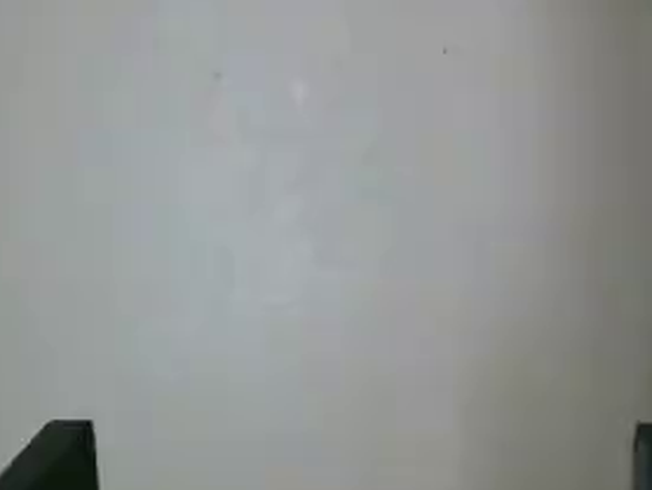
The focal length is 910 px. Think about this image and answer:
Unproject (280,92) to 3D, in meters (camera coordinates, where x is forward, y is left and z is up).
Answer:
(0.557, 0.027, 0.094)

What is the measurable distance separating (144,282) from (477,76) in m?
0.25

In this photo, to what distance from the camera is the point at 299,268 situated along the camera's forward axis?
59.2 centimetres

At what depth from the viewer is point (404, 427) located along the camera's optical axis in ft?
2.03

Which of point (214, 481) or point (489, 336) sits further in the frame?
point (214, 481)

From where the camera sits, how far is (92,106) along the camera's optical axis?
57.7 centimetres

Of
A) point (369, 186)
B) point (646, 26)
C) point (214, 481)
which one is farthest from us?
point (214, 481)

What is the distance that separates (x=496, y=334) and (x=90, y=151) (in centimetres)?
28.2

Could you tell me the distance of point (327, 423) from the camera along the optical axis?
62.4 centimetres

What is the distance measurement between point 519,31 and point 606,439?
0.28 meters

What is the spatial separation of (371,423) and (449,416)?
5.2 cm

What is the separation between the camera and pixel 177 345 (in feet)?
2.04

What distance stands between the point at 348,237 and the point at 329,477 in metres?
0.17

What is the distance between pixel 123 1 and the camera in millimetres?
554

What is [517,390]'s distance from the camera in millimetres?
598

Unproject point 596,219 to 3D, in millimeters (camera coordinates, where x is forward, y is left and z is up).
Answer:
(555, -169, 16)

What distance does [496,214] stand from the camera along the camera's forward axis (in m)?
0.56

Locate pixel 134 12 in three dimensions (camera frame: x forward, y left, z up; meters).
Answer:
(0.555, 0.115, 0.142)

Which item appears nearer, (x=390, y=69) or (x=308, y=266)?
(x=390, y=69)

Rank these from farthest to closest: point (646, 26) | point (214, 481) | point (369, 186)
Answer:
1. point (214, 481)
2. point (369, 186)
3. point (646, 26)

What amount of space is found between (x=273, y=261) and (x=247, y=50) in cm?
13.5

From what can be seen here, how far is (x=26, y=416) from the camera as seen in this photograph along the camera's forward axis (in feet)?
2.14

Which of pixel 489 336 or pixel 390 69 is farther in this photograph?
pixel 489 336
